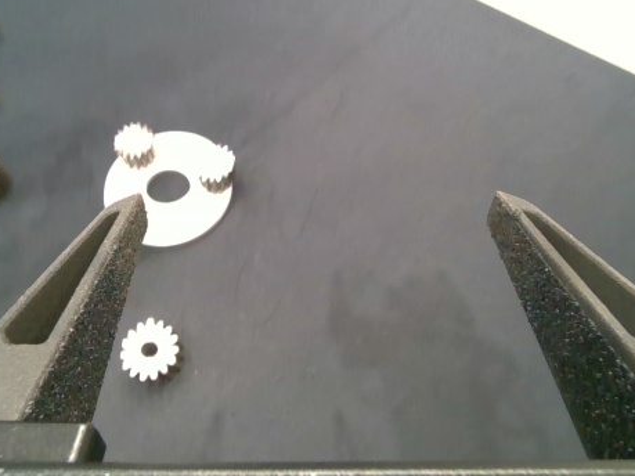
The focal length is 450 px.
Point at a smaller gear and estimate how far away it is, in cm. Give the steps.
Location: (133, 143)
Edges: (133, 123), (133, 166)
Size in the image = 166 - 123 = 43 px
Actual size ≈ 4.9 cm
Depth = focal length * actual size / size in the image = 450 * 4.9 / 43 = 51.3 cm
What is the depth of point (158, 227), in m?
0.472
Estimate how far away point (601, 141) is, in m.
0.525
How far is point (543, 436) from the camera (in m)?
0.382
